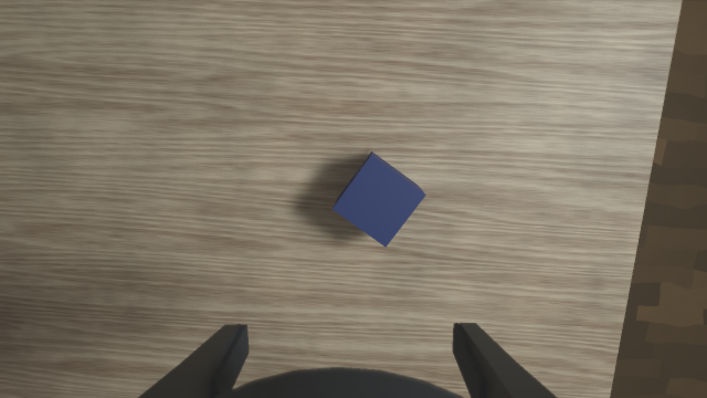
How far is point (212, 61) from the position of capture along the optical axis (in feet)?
1.00

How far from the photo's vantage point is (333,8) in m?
0.29

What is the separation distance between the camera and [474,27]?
29.2 cm

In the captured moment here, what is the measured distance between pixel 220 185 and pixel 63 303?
0.18 meters

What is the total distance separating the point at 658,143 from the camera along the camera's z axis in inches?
38.37

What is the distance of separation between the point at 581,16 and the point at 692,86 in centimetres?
92.9

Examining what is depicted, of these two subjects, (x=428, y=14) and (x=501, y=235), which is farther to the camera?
(x=501, y=235)

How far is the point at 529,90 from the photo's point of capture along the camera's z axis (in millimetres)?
298

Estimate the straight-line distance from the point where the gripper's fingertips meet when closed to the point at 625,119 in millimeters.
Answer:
283

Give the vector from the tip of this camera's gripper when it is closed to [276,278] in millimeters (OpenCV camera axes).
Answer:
(-62, 20, 202)

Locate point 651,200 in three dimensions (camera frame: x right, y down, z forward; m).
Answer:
(0.740, 0.001, 0.999)

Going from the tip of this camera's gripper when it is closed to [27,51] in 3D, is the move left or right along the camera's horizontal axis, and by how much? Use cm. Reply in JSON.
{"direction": "left", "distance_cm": 24.9}

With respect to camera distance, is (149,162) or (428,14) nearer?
(428,14)

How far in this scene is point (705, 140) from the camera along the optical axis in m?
0.97

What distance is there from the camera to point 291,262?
1.081ft

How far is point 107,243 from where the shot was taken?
0.33 m

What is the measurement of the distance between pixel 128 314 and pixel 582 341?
382 mm

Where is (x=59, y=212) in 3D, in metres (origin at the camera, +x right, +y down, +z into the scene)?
(-0.242, 0.011, 0.331)

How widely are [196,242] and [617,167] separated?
1.100 feet

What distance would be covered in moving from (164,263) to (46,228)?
3.98 inches

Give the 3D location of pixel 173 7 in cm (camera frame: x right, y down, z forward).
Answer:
(-13.3, -14.2, 29.9)

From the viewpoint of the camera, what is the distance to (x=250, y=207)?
0.32 metres

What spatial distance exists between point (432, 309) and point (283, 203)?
0.15 metres
